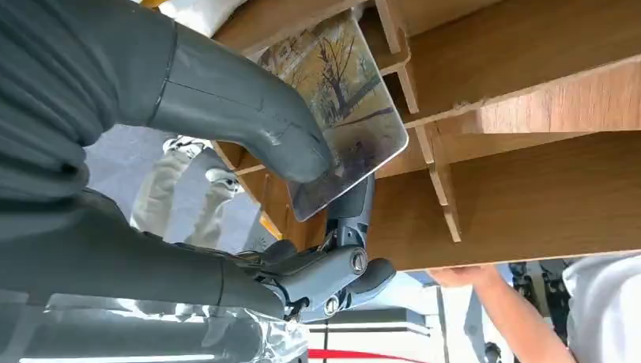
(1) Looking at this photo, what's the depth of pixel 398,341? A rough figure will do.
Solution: 5.0 m
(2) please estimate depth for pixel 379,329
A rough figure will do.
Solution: 5.2 m
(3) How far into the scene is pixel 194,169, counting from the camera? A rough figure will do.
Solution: 1.9 m
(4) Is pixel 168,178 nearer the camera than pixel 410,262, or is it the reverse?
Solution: pixel 410,262
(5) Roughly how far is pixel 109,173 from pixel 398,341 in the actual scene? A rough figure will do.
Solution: 4.6 m
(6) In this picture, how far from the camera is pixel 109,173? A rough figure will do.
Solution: 1.9 m
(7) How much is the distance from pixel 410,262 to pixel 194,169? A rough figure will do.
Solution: 1.8 m
